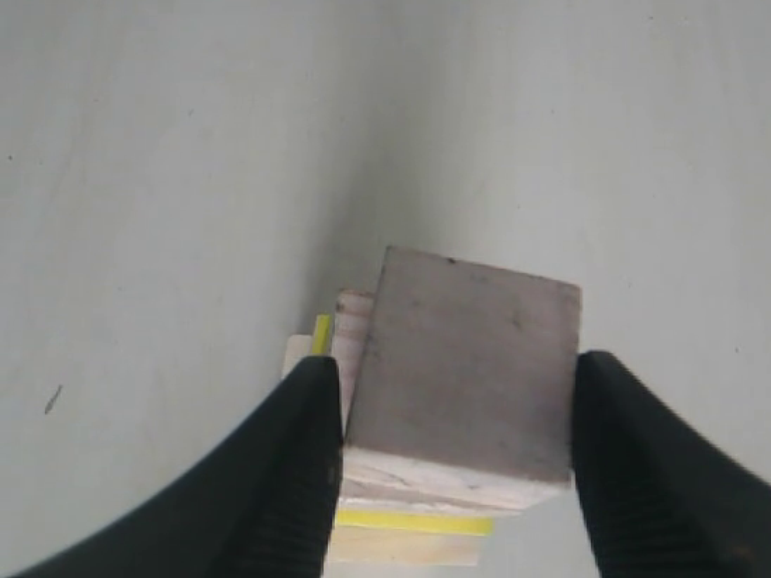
Q: how much do i slide the jaws over and up or down so they're lined up on the smallest cube at <464, 353>
A: Roughly 0.1 cm to the right and 0.9 cm up.
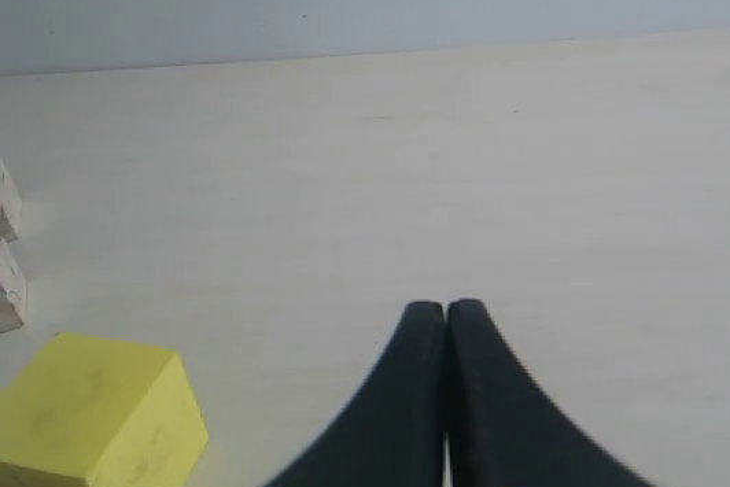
Q: how much do i slide the jaws over and up or down so they're lined up on the yellow cube at <96, 416>
A: Roughly 12.9 cm to the left and 10.7 cm down.
